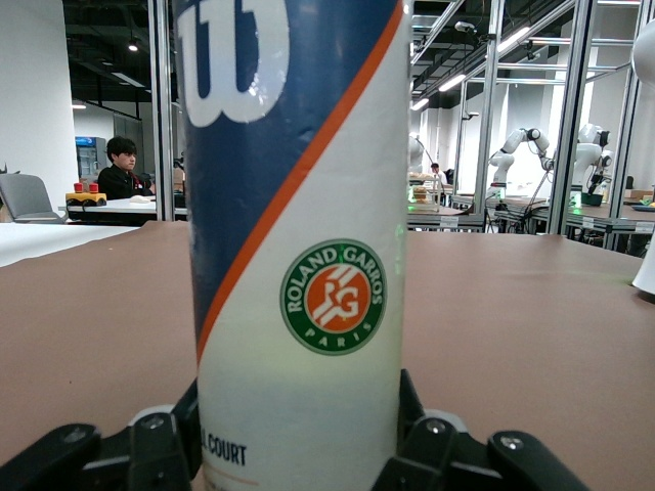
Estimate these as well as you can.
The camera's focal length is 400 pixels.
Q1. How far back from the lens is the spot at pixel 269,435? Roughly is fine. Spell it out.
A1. Ten centimetres.

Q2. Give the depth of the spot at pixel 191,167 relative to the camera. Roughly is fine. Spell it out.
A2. Ten centimetres.

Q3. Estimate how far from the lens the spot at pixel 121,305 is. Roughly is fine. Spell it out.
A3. Forty-six centimetres.

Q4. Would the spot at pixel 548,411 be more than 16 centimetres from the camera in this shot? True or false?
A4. True.

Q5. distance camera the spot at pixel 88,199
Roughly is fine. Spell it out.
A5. One hundred seventy-four centimetres.

